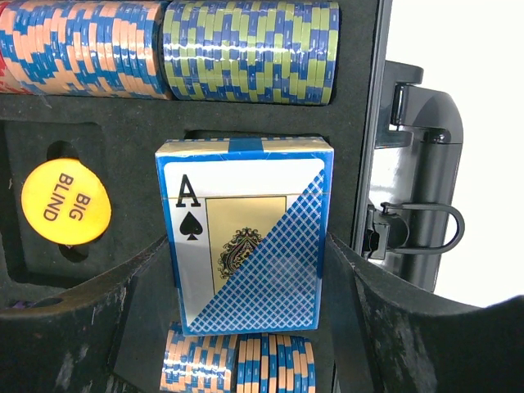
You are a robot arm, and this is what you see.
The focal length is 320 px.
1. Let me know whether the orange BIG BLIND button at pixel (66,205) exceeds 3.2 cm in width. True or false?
True
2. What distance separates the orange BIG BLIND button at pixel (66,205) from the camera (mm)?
Approximately 179 mm
